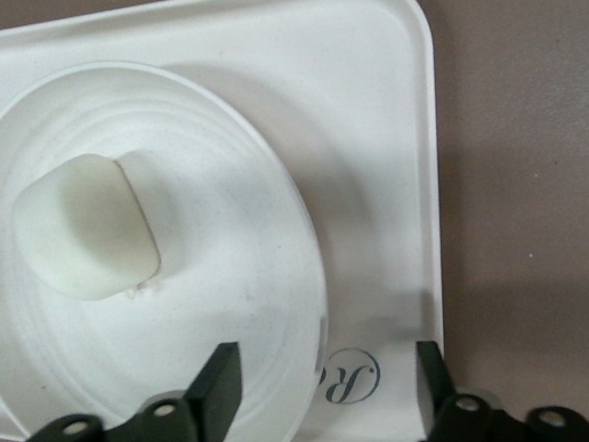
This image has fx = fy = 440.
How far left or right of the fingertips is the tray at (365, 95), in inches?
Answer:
Estimate: 0.6 inches to the right.
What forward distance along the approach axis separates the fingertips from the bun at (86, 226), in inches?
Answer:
Roughly 0.7 inches.
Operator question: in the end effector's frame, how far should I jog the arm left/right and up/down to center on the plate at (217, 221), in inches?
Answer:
The in-plane displacement from the gripper axis to the plate at (217, 221) amounts to 2.1 inches to the left and 1.8 inches up.
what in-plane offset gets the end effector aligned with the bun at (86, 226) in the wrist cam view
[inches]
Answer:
Approximately 3.9 inches to the left and 1.8 inches up.
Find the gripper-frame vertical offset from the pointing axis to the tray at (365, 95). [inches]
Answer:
Offset is 3.9 inches up.
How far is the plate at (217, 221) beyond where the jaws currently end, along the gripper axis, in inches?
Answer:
1.8 inches in the pointing direction.
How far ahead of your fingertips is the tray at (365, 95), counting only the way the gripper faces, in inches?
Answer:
About 1.1 inches.
